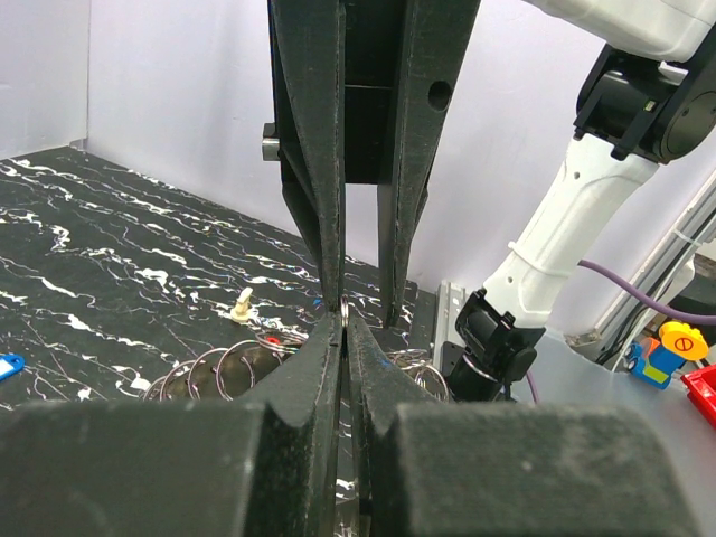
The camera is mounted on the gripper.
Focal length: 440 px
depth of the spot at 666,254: 68.0 cm.
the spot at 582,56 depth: 61.5 cm.
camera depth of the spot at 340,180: 14.9 cm.
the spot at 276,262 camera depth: 69.7 cm.
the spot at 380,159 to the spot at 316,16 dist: 6.8 cm.
